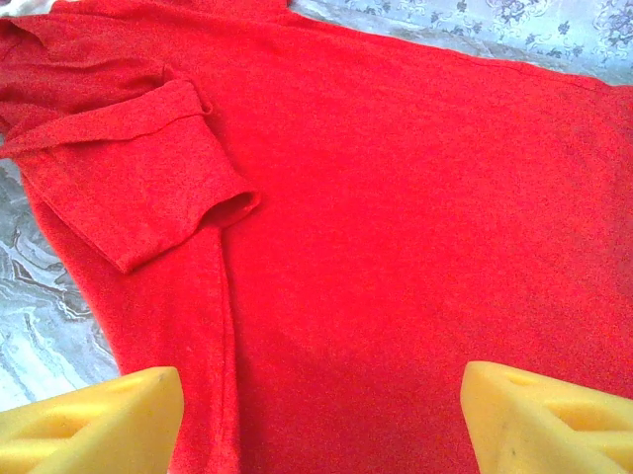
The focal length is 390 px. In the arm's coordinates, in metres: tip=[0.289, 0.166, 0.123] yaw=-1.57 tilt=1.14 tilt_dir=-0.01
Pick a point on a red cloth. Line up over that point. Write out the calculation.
Red cloth: pixel (440, 226)
Going straight down, the gripper lands at: (314, 462)
Error right in the picture: about 0.085 m
Error up in the picture: about 0.139 m
Picture right, in the arm's axes = (cos(yaw), sin(yaw)) = (cos(-1.57), sin(-1.57)) = (0.001, -1.000)
Picture up, in the arm's axes = (-sin(yaw), cos(yaw)) = (1.000, 0.001)
Move = error right * picture right + error up * picture up = 0.085 * (0.001, -1.000) + 0.139 * (1.000, 0.001) = (0.139, -0.085) m
Goal = tip + move = (0.289, 0.166) + (0.139, -0.085) = (0.428, 0.081) m
Distance to move = sqrt(0.139^2 + (-0.085)^2) = 0.163 m
Lined up already (within 0.02 m)? 0.163 >= 0.02, so no
